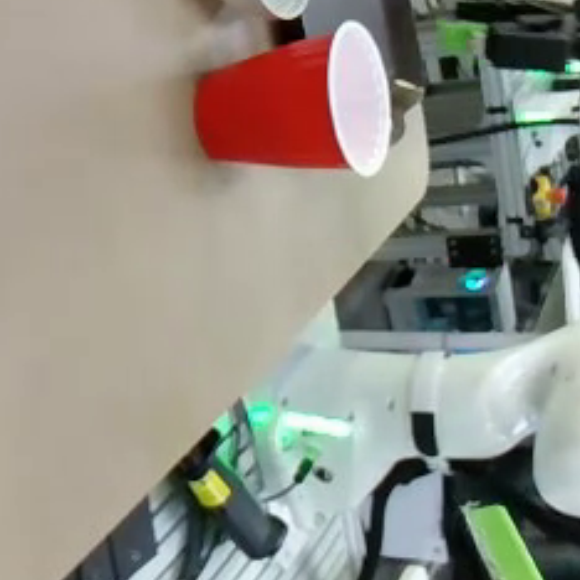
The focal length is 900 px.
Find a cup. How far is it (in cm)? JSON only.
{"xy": [303, 105], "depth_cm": 53.4}
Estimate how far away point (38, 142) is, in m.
0.461
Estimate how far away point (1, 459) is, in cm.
42.7
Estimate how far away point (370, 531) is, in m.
1.180
